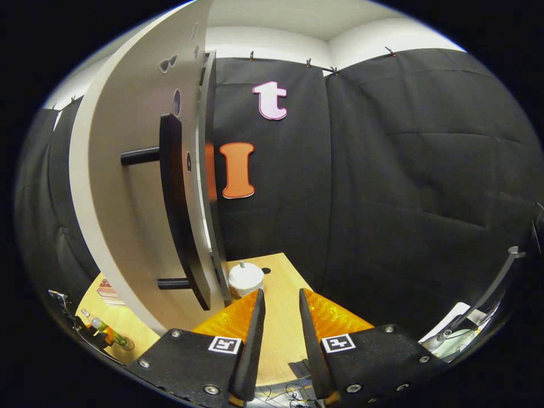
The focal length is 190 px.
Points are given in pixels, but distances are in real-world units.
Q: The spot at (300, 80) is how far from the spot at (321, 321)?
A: 112.9 centimetres
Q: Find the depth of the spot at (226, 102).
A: 73.5 centimetres
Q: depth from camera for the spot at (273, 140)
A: 83.9 centimetres
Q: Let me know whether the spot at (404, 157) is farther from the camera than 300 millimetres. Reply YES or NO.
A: YES
